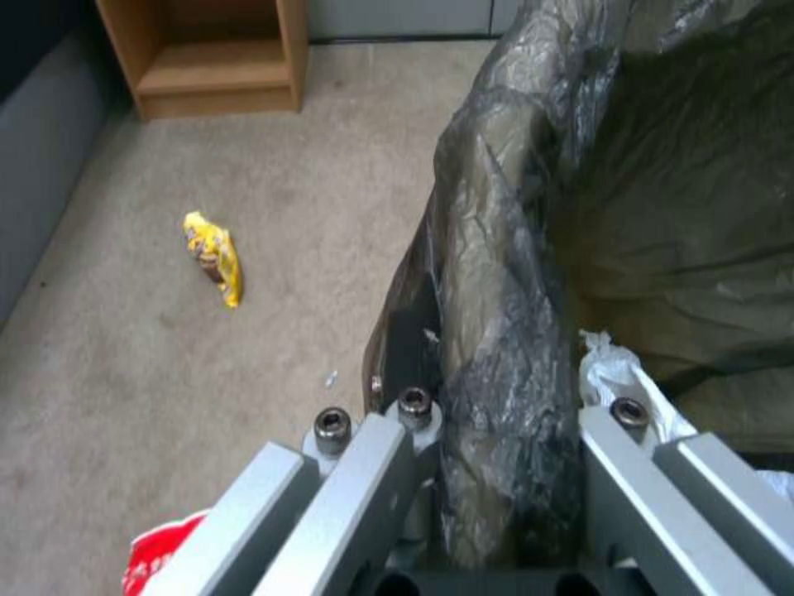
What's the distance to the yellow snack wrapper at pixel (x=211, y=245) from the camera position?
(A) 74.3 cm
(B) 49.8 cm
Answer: (A) 74.3 cm
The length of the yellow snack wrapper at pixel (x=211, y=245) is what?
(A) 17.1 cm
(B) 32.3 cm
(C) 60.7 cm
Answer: (A) 17.1 cm
